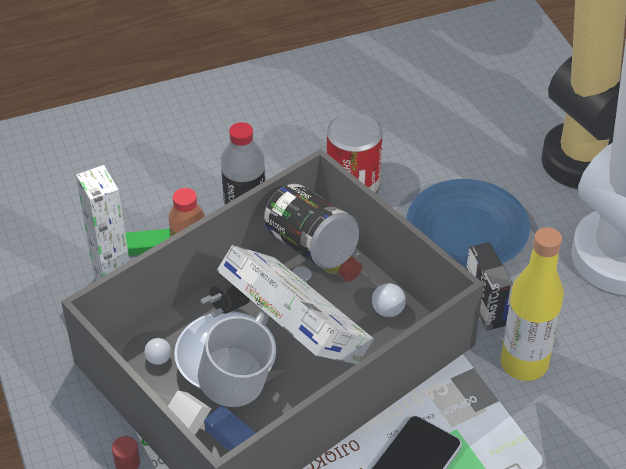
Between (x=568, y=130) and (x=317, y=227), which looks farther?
(x=568, y=130)

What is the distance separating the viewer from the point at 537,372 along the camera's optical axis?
1.681 meters

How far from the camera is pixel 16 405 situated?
1.665m

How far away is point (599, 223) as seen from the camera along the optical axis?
178.6cm

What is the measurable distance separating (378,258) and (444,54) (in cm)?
44.8

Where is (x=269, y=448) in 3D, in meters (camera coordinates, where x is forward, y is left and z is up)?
(1.518, 0.048, -0.236)

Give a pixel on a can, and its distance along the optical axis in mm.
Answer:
(357, 146), 1809 mm

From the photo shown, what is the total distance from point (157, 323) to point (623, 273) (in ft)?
1.959

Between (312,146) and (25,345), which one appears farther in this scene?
(312,146)

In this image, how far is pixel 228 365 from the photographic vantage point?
164.9 centimetres

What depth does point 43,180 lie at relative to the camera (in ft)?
6.301

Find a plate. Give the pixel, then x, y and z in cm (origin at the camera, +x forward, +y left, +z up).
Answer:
(470, 218), at (186.7, -21.4, 2.2)

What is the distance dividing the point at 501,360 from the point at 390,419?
0.163 m

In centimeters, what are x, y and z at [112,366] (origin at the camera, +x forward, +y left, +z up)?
(158.1, 23.1, -15.1)

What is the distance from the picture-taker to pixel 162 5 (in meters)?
3.617

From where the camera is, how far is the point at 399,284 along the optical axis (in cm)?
178.5

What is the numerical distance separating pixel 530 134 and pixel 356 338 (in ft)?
1.746

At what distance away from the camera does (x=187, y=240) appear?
1699 millimetres

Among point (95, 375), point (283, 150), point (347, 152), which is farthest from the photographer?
point (283, 150)
